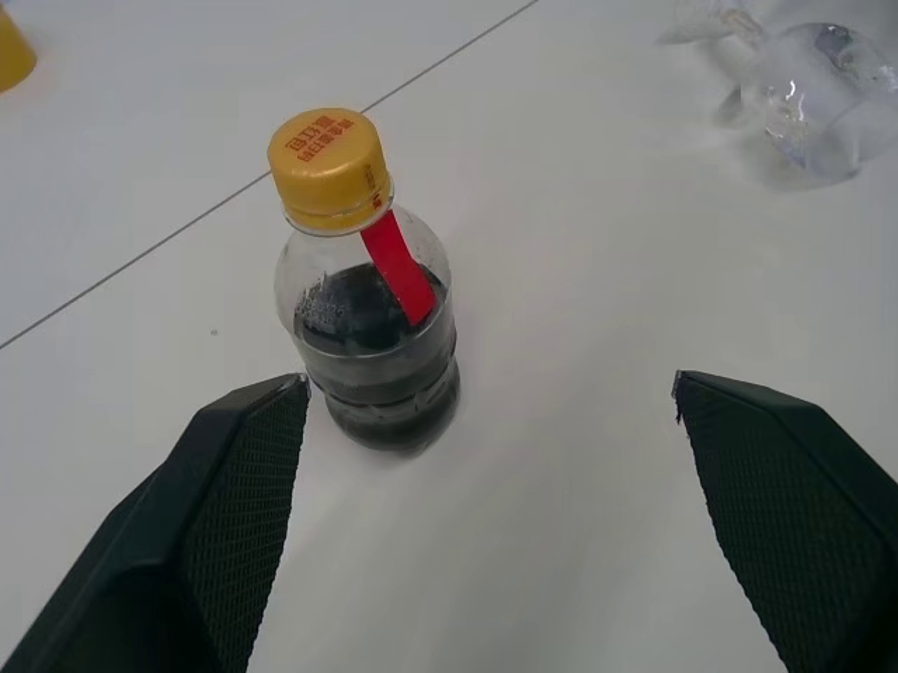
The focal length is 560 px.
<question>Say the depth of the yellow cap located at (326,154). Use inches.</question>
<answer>5.0 in.</answer>
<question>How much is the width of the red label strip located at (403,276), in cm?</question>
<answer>1.0 cm.</answer>
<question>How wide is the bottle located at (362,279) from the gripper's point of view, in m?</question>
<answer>0.055 m.</answer>
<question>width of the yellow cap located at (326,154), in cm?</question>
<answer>2.6 cm.</answer>
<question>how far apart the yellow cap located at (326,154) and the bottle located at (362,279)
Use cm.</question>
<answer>3.9 cm.</answer>
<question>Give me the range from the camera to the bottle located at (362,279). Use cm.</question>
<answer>15.6 cm.</answer>
